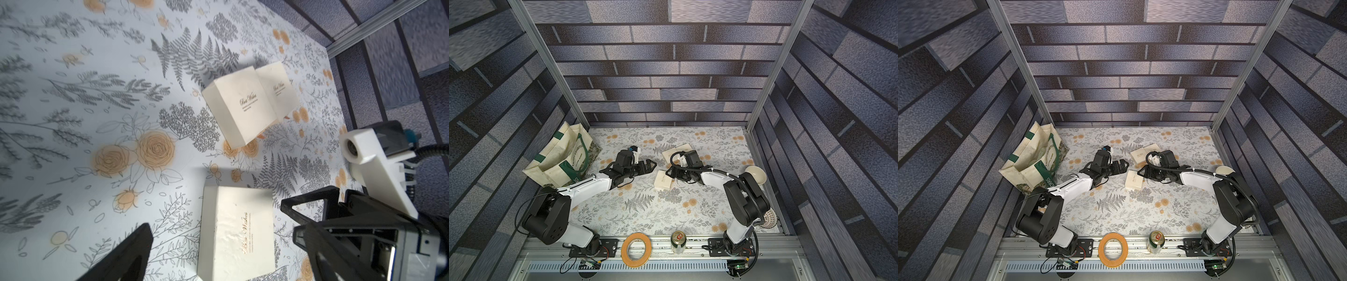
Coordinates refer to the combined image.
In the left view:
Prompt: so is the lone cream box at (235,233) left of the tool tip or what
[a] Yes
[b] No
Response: b

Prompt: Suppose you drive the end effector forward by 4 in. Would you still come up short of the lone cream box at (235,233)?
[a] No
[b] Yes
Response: a

